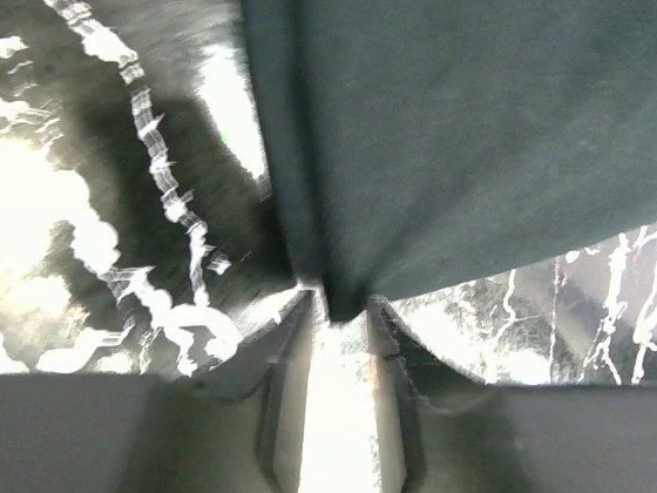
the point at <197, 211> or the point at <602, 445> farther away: The point at <197, 211>
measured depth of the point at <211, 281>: 15 centimeters
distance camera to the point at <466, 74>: 14 centimeters
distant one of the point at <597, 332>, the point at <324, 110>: The point at <597, 332>
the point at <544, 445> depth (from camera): 3 centimeters
